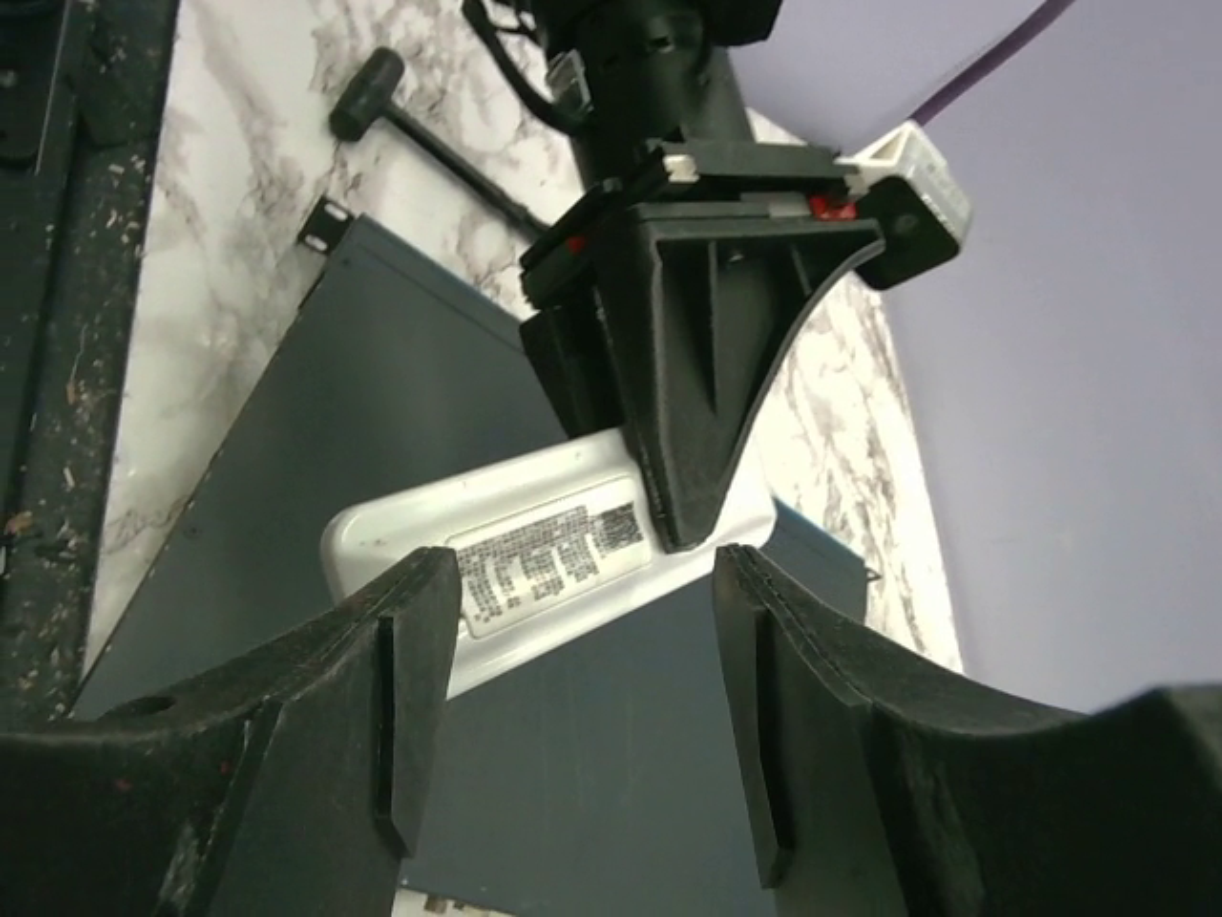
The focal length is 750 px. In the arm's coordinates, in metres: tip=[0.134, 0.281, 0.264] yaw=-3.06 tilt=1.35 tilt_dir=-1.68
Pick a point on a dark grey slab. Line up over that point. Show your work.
Dark grey slab: pixel (587, 797)
Where the gripper would land: (500, 592)
Error right in the picture ≈ 0.158 m
Error up in the picture ≈ -0.046 m
Picture right, in the arm's axes = (cos(yaw), sin(yaw)) = (cos(-3.06), sin(-3.06)) = (-0.997, -0.082)
Picture up, in the arm's axes = (-sin(yaw), cos(yaw)) = (0.082, -0.997)
Move = error right × picture right + error up × picture up = 0.158 × (-0.997, -0.082) + (-0.046) × (0.082, -0.997) = (-0.161, 0.033) m
New position = tip + move = (0.134, 0.281) + (-0.161, 0.033) = (-0.027, 0.314) m
Length of the move = √((-0.161)² + 0.033²) = 0.164 m
Lined up before the move (within 0.02 m)? 0.164 ≥ 0.02, so no
